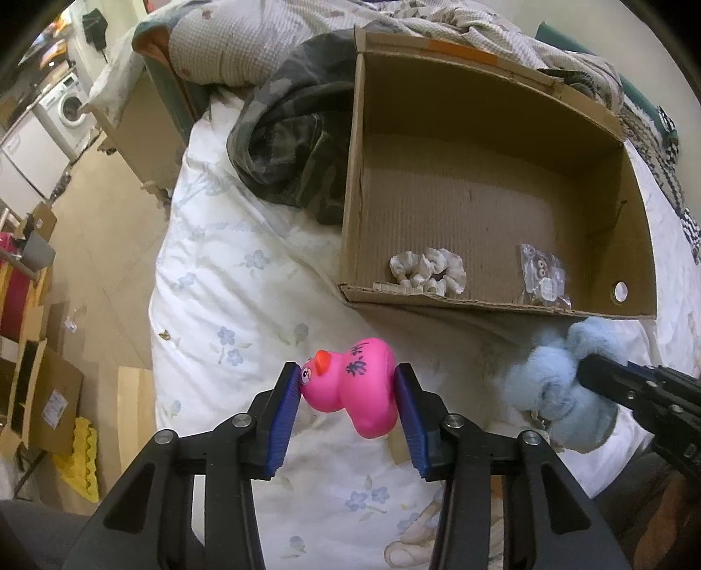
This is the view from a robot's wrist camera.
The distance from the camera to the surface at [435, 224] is 0.23m.
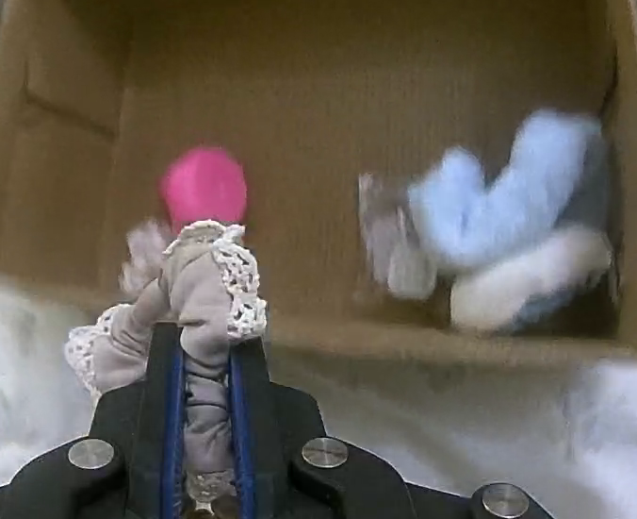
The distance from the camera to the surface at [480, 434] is 0.22m.
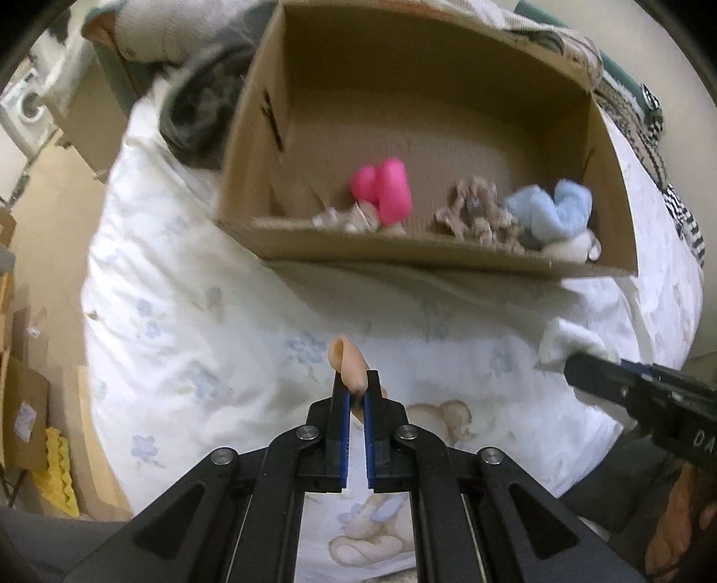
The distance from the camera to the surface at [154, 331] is 0.16m.
